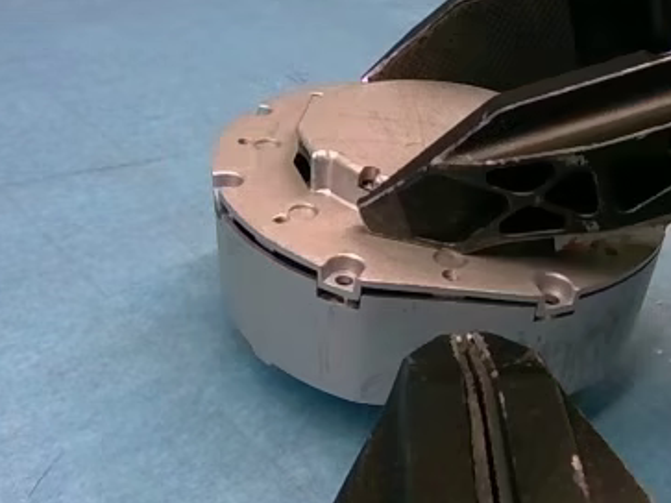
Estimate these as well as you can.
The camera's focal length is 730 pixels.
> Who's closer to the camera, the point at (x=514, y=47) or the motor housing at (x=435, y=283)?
motor housing at (x=435, y=283)
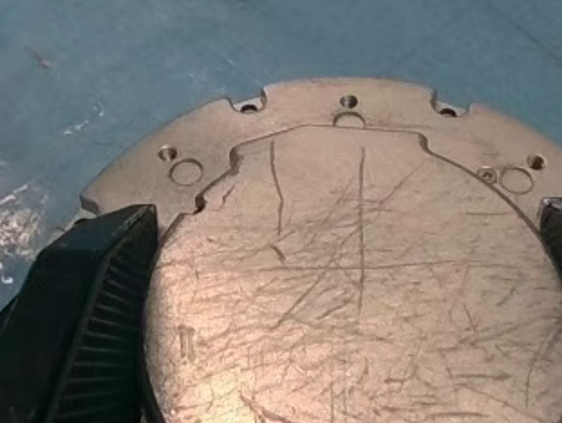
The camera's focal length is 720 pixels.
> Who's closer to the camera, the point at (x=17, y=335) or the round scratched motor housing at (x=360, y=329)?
point at (x=17, y=335)
